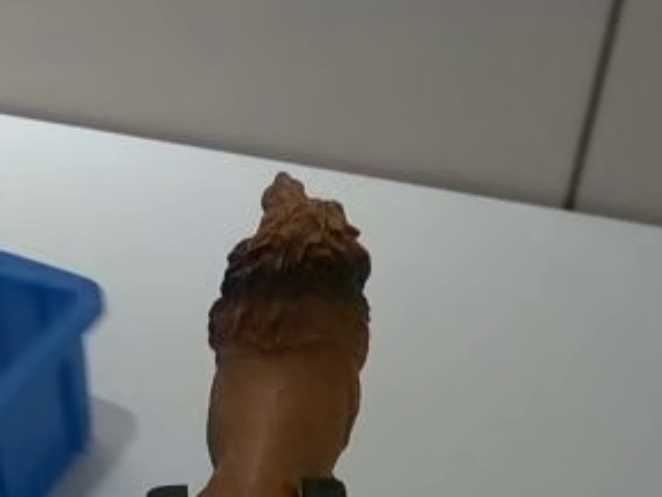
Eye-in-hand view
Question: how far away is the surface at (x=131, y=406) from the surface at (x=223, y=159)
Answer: They're about 23.3 cm apart.

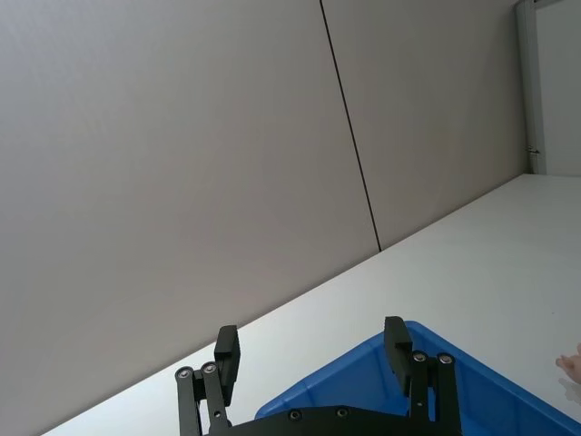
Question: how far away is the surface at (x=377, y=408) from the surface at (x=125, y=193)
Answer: They're about 38.3 cm apart.

